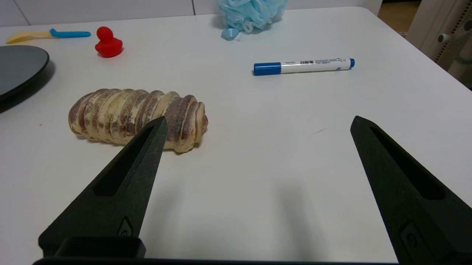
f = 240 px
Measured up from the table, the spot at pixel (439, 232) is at 0.112 metres.
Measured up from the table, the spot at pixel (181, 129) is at 0.029 metres.
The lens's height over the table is 0.180 metres.
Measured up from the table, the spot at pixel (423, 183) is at 0.108 metres.
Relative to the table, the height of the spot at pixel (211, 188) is 0.000 metres.
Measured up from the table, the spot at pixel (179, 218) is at 0.000 metres.
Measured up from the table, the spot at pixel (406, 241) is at 0.097 metres.
